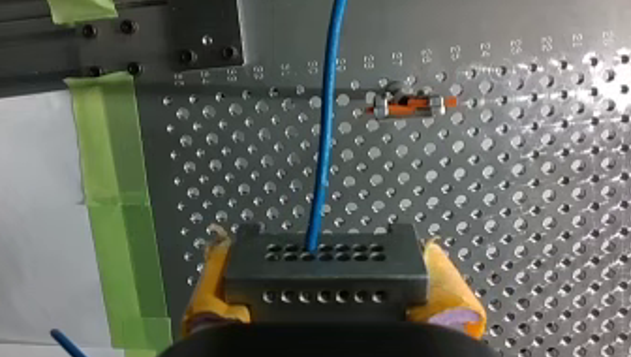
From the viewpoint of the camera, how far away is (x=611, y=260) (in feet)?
1.337

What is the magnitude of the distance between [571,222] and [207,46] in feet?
0.950

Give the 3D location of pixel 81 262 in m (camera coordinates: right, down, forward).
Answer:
(-0.186, 0.067, 0.451)

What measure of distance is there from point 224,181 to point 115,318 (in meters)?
0.147

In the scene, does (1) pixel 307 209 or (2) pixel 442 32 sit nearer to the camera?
(2) pixel 442 32

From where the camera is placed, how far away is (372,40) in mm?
399

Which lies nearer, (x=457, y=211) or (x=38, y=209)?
(x=457, y=211)

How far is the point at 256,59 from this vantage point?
1.342 feet

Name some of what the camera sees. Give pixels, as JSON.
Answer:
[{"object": "connector", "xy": [325, 277]}, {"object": "blue cable", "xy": [329, 115]}]

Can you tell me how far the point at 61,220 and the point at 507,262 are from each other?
0.345 m

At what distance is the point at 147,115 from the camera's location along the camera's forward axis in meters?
0.425

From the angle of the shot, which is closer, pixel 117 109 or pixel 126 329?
pixel 117 109

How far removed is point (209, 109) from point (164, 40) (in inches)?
2.31

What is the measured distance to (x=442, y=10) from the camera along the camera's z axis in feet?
1.280

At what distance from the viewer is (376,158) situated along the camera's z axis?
41.2 cm

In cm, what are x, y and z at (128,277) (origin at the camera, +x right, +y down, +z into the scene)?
(-14.8, 7.8, 44.9)

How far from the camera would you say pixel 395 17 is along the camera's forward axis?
1.294 ft

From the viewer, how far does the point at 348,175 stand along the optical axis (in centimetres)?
41.7
